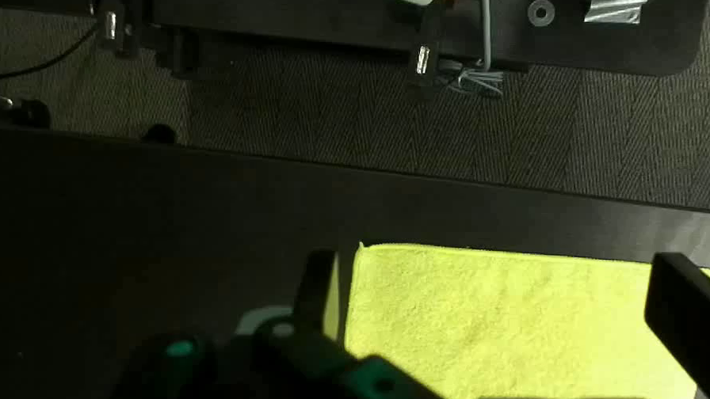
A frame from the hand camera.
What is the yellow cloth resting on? The yellow cloth is on a black table.
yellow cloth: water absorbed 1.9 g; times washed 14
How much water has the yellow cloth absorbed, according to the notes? 1.9 g
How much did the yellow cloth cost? The photo can't show its price.
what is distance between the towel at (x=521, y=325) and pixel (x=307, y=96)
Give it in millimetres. 788
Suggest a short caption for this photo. Yellow cloth on a dark table
